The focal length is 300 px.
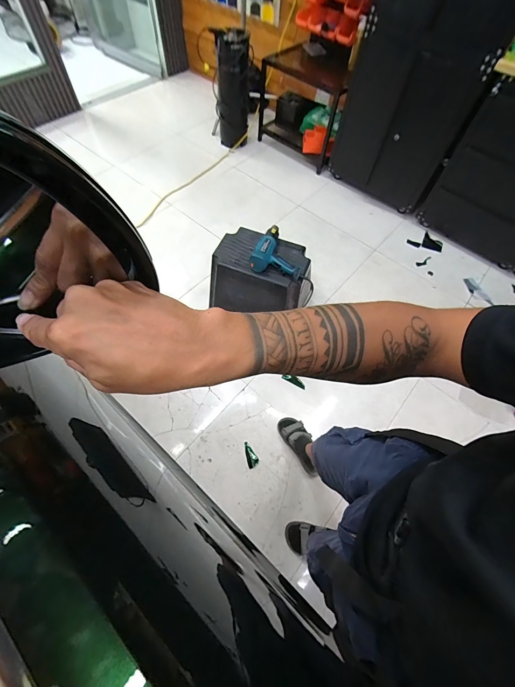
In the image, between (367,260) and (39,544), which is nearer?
(39,544)

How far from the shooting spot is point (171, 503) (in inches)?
17.23

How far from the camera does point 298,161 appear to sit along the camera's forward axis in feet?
7.610

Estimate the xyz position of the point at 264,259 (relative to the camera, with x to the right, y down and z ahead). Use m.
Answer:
(0.028, -0.325, 1.168)

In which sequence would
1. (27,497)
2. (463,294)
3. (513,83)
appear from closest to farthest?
(27,497)
(513,83)
(463,294)

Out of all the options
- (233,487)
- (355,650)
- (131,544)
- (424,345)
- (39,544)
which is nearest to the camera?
(424,345)

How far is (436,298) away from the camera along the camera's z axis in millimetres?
1766

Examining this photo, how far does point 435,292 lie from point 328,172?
1193mm

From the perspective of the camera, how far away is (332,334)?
236 mm

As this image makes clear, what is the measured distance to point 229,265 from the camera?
1.232 m

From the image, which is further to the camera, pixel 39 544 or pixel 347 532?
pixel 347 532

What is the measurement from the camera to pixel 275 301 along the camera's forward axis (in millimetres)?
1296

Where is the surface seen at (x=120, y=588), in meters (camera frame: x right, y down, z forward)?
(-0.136, 0.244, 0.302)

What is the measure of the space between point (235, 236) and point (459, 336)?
46.96 inches

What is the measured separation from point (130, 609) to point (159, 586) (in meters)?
0.044

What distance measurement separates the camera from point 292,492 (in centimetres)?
120.6

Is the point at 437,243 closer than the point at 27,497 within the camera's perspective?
No

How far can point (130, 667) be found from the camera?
24.7cm

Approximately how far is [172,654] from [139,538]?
0.122 m

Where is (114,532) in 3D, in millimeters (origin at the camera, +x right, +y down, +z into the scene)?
(-165, 219, 352)

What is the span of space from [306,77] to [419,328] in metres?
2.555

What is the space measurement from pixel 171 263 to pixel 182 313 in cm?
170.1

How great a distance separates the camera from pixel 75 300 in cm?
17.0
